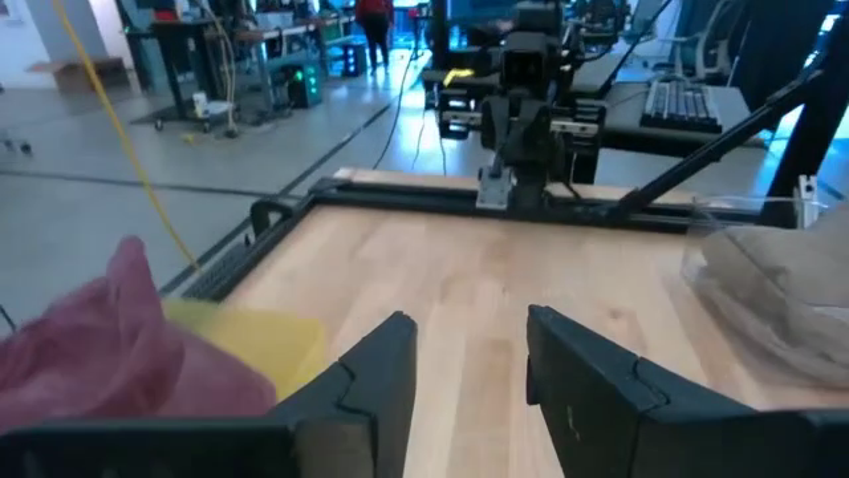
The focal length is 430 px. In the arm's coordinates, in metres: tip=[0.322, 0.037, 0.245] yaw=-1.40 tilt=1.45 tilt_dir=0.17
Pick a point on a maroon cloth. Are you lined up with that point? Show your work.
Maroon cloth: pixel (98, 363)
Spot straight below the gripper: below the image
Offset right in the image ≈ -0.219 m
Offset up in the image ≈ 0.115 m
Image right, in the arm's axes = (cos(yaw), sin(yaw)) = (cos(-1.40), sin(-1.40)) = (0.170, -0.985)
Image up, in the arm's axes = (-sin(yaw), cos(yaw)) = (0.985, 0.170)
Move = offset right × image right + offset up × image up = -0.219 × (0.170, -0.985) + 0.115 × (0.985, 0.170) = (0.076, 0.235) m
New position = tip + move = (0.322, 0.037) + (0.076, 0.235) = (0.398, 0.272) m
Distance to move = √(0.076² + 0.235²) = 0.247 m
Lined up (within 0.02 m)? 0.247 ≥ 0.02, so no
